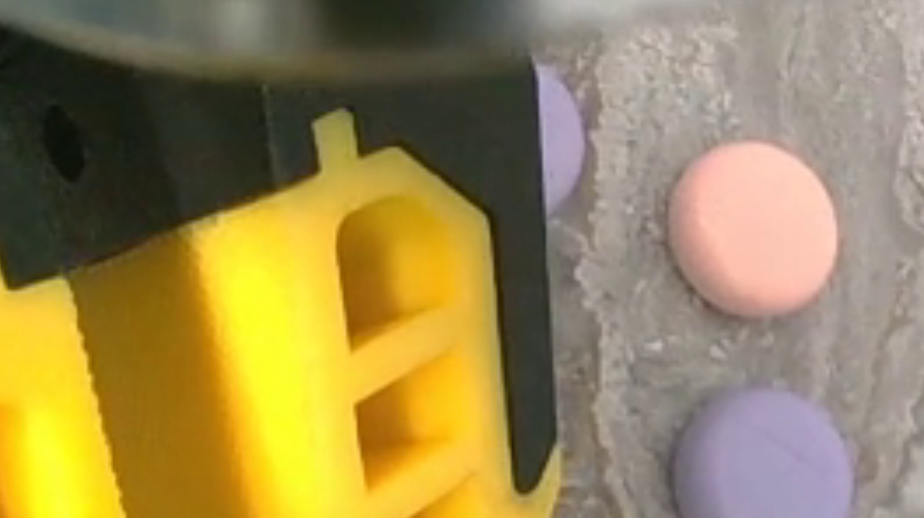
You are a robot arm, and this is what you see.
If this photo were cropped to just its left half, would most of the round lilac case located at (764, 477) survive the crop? no
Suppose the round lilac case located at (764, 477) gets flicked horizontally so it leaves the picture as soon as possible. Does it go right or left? right
